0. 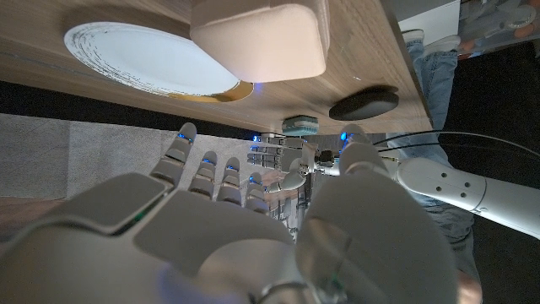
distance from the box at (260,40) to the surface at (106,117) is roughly 642 mm
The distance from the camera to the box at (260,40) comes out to 139 mm.
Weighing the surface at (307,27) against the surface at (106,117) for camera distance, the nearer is the surface at (307,27).
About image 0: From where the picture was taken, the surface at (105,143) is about 553 mm away.
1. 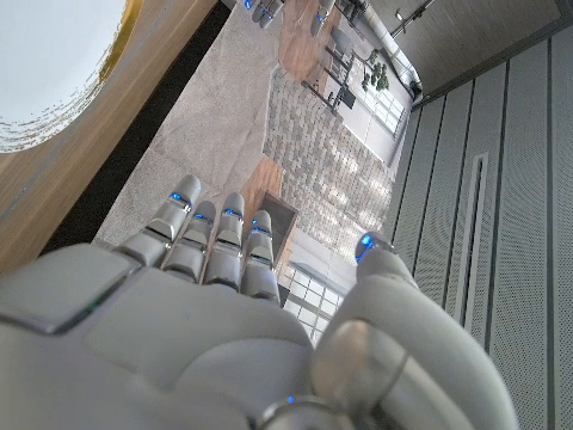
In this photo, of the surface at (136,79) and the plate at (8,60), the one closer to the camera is the plate at (8,60).
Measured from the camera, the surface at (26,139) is 254 mm away.
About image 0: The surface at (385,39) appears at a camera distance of 208 mm.
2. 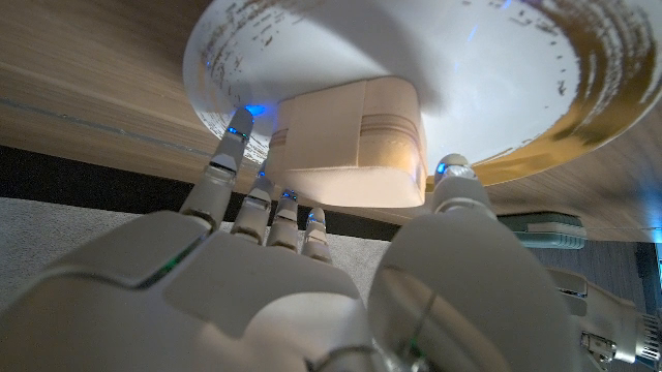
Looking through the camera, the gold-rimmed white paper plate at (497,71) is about 109 mm away.
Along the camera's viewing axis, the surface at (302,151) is 121 mm out.
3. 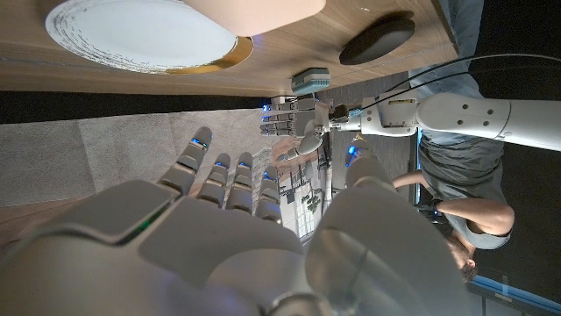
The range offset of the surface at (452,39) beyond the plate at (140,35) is 169 mm.
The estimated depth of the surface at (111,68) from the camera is 397 mm.
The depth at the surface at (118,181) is 579 mm.
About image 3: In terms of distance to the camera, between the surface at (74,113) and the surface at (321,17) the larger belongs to the surface at (74,113).
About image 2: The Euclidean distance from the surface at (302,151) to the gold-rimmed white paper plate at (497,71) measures 100 mm.
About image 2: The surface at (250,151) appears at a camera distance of 225 mm.
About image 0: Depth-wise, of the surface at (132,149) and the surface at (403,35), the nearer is the surface at (132,149).
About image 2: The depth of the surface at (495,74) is 110 mm.
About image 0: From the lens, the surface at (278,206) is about 1094 mm away.
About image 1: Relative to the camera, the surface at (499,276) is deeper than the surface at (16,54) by 1085 mm.
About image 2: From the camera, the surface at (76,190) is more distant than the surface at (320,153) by 269 mm.
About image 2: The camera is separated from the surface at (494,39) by 93 mm.
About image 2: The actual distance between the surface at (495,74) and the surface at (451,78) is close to 19 mm.
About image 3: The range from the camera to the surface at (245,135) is 872 mm.
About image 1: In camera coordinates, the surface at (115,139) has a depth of 575 mm.
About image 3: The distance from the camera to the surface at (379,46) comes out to 337 mm.
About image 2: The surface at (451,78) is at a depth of 116 mm.
